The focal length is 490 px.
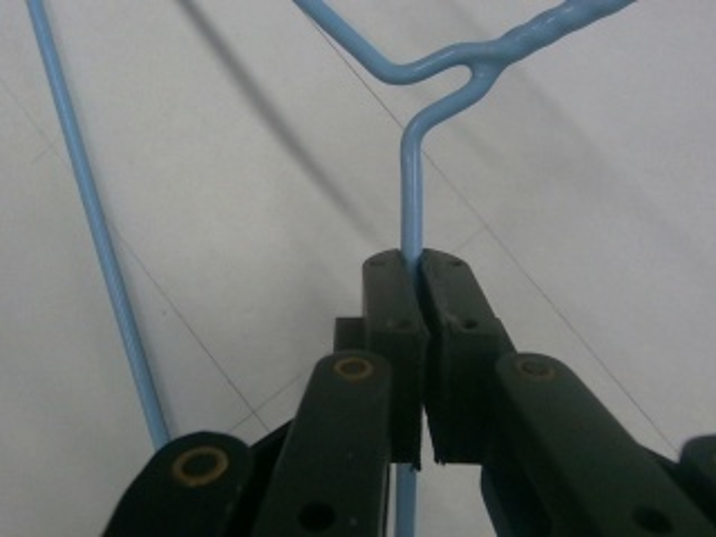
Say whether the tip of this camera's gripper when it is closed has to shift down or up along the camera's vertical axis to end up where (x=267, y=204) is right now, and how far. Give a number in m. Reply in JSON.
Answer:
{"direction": "up", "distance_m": 0.026}

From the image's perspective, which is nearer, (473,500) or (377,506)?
(377,506)

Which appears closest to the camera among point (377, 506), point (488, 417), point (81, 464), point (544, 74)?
point (377, 506)

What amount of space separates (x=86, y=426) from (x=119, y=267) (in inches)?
1.85

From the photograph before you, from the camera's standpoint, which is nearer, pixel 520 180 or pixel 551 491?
pixel 551 491

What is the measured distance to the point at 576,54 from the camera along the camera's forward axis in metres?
0.17

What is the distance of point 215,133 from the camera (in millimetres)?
156

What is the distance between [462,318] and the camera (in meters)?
0.07

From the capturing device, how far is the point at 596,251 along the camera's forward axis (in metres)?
0.16

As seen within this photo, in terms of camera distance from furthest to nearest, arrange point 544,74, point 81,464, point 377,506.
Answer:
point 544,74, point 81,464, point 377,506

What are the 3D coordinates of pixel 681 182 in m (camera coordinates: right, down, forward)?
(0.110, -0.029, 0.162)

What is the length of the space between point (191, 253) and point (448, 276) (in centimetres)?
9.3

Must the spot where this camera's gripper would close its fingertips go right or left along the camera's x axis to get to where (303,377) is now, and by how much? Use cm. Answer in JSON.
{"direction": "left", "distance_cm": 2.7}

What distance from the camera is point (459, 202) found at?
0.515 feet

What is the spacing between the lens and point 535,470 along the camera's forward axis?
0.179ft

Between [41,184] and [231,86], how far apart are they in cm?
6.6

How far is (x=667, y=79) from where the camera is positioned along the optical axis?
0.17m

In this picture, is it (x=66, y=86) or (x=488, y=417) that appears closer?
(x=488, y=417)

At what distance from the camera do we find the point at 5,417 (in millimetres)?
140

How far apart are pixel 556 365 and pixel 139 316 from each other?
121mm

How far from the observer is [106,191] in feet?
0.50

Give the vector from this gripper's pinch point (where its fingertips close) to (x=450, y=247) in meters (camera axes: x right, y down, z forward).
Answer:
(0.019, -0.013, 0.043)

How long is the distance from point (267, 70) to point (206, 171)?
1.55 inches

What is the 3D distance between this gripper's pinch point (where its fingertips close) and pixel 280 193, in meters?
0.06

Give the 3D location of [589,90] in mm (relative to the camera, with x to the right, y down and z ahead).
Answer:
(80, -61, 166)

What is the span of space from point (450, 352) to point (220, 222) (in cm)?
10.2

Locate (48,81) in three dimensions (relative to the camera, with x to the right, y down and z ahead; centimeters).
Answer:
(-9.9, -6.0, 15.6)
